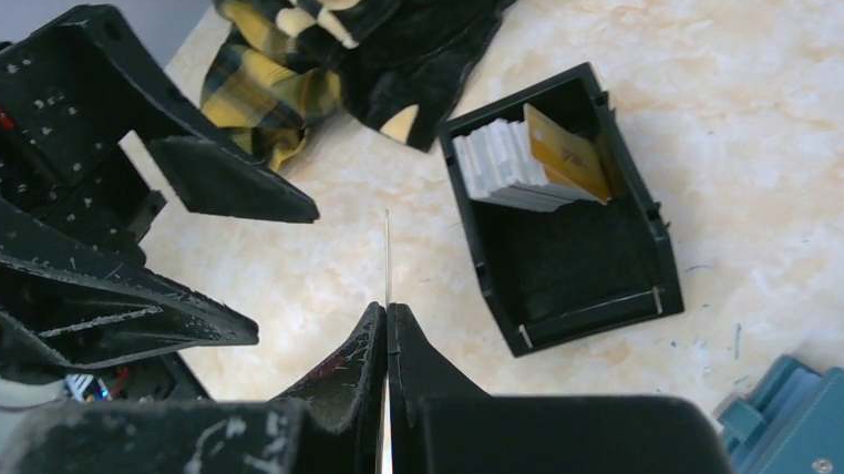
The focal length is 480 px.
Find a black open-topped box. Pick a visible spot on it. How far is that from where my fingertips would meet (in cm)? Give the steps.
Where the fingertips would meet: pixel (390, 310), depth ≈ 14.9 cm
Black open-topped box: pixel (574, 264), depth ≈ 38.0 cm
Ahead = object depth - fingertip depth = 38.0 - 14.9 = 23.1 cm
Right of the fingertips ≈ 14.0 cm
Down from the fingertips ≈ -0.5 cm
Distance = √(ahead² + right² + down²) = √(23.1² + 14.0² + (-0.5)²) = 27.0 cm
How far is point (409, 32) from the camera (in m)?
0.441
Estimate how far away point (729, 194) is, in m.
0.351
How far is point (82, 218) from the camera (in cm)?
19.9
